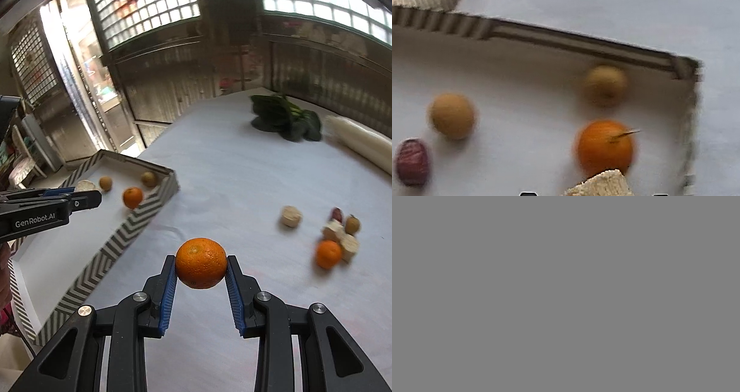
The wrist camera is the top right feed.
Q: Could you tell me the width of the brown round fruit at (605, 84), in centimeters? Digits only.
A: 2.6
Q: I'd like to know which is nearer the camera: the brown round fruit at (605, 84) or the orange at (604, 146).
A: orange
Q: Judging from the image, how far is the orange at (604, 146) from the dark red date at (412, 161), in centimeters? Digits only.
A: 10.4
